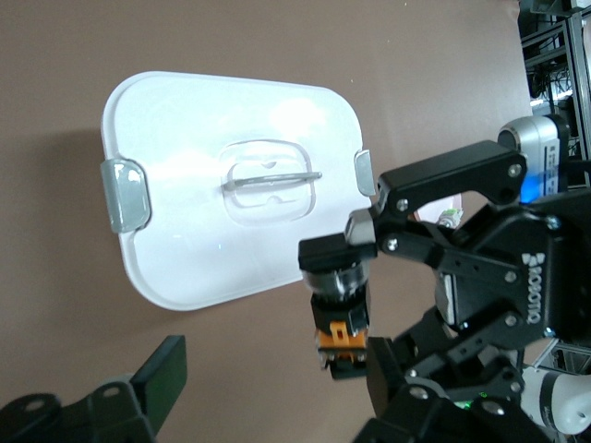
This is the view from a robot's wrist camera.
Q: What's the sideways correction so the jaws line up with the switch at pixel x=336, y=329? Round it. Answer in a sentence.
A: Lining my fingers up with the switch at pixel x=336, y=329 takes a sideways move of 0.03 m right.
